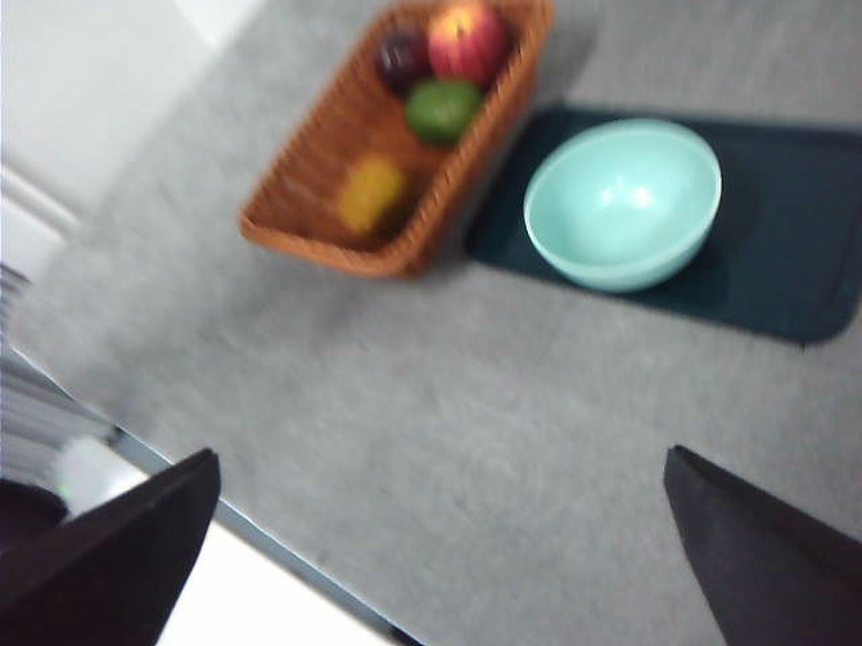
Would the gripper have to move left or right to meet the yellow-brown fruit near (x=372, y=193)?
Left!
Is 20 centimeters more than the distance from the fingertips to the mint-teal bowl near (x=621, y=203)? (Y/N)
N
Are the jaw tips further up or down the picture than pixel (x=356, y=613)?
In the picture, the jaw tips appear further up.
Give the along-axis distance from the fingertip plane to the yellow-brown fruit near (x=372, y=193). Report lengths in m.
0.38 meters along the approach axis.
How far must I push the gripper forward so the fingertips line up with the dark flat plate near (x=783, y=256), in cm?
Approx. 27 centimeters.
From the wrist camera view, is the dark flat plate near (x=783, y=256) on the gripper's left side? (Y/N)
N
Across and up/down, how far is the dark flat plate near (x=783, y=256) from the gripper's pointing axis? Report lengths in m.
Move the gripper 0.21 meters to the right and 0.03 meters down.
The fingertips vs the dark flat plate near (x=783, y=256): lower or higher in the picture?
The fingertips are lower in the picture.
